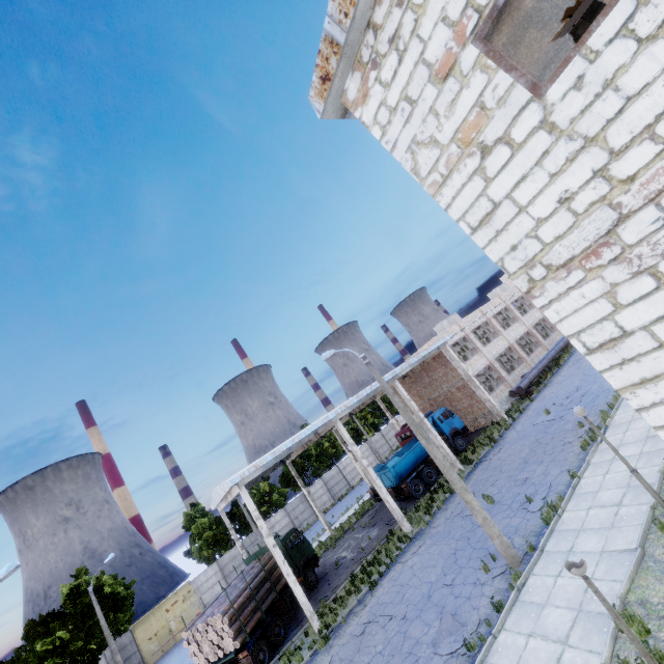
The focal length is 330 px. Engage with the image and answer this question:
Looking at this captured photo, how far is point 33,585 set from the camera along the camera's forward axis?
77.1m

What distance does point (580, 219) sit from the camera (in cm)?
350

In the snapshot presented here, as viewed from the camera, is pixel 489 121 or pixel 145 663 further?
pixel 145 663

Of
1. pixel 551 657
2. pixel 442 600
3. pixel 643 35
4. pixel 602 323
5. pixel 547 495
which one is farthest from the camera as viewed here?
pixel 547 495

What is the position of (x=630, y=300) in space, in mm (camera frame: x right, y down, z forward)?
(3081, -327, 3430)

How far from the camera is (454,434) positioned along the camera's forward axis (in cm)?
2811

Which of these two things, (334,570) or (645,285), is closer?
(645,285)

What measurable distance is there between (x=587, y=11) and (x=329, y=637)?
74.9 ft

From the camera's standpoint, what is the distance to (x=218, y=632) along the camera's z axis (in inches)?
626

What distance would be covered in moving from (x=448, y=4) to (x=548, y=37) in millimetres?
4664

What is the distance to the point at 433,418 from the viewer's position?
91.2ft

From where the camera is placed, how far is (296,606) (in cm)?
2069

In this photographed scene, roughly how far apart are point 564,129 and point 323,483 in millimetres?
47485

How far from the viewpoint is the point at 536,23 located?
6.59 metres

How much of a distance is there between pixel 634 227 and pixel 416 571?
55.8 ft

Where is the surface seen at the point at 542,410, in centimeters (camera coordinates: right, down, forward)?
(1490, 556, 2355)

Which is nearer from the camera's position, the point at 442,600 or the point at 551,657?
the point at 551,657

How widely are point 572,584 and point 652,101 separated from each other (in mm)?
11661

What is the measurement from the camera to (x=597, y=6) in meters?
7.50

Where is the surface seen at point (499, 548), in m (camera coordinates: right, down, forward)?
(5.75, 7.42, 11.39)

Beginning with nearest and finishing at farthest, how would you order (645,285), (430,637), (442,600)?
(645,285) < (430,637) < (442,600)

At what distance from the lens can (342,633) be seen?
47.9 ft

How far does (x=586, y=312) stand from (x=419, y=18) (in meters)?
3.97
